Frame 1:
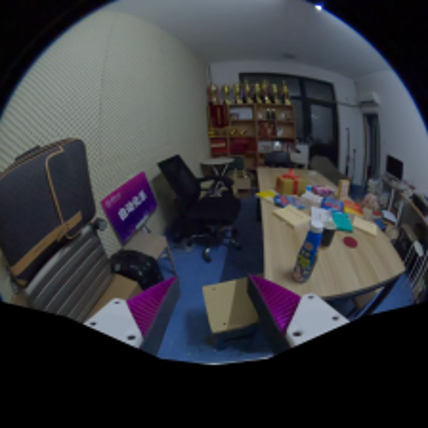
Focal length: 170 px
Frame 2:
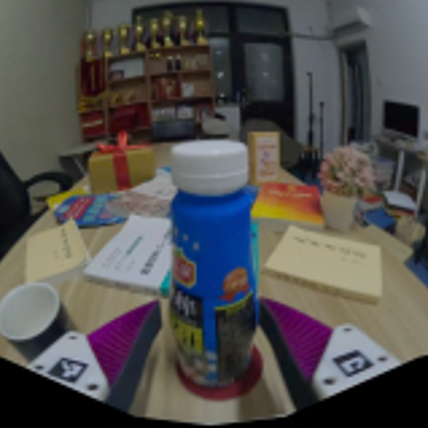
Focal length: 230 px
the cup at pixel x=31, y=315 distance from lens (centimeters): 17
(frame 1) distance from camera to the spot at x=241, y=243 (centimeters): 190
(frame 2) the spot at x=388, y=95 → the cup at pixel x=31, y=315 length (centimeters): 311
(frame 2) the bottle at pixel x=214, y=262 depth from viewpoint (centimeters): 12
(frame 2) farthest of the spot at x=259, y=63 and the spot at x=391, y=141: spot at x=259, y=63
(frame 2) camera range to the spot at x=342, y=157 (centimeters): 38
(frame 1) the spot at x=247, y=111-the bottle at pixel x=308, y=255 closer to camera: bottle at pixel x=308, y=255
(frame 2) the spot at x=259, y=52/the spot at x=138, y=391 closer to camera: spot at x=138, y=391
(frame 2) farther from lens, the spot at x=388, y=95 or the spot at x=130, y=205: spot at x=388, y=95
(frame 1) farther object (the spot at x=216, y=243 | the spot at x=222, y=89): spot at x=222, y=89
